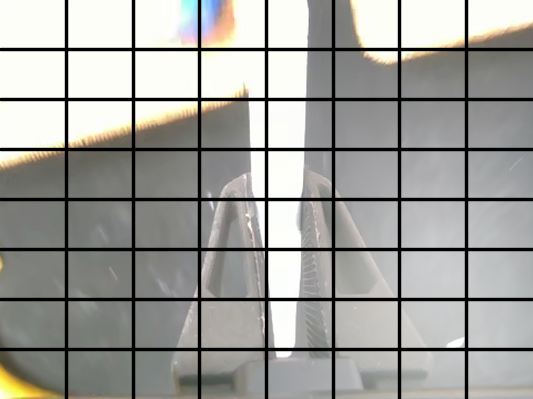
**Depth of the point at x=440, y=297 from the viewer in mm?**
I'd estimate 331 millimeters.

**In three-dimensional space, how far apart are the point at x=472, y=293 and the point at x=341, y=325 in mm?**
~320 millimeters

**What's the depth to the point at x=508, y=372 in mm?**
361 millimeters or so.

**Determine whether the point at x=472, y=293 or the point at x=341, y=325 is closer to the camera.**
Closer: the point at x=341, y=325

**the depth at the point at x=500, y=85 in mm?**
It's roughly 322 millimeters from the lens.

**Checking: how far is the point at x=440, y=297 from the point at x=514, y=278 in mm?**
Close to 81 millimeters.

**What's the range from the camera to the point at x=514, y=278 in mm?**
It's 350 millimeters away.

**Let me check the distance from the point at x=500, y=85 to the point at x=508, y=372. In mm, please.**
Straight line: 273 millimeters.

